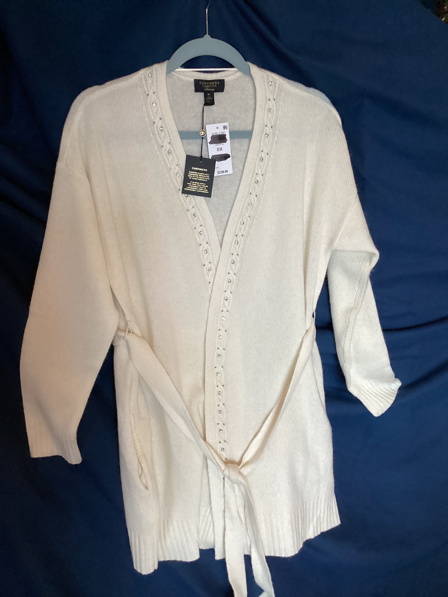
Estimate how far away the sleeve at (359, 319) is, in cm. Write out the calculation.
Opposite edges: (347, 218), (380, 414)
Physical size ~ 34.1 cm
Size in the image = sqrt((380 - 347)**2 + (414 - 218)**2) = 199 px
Focal length ~ 530 px
Distance from the camera = focal length * physical size / size in the image = 530 * 34.1 / 199 = 90.8 cm
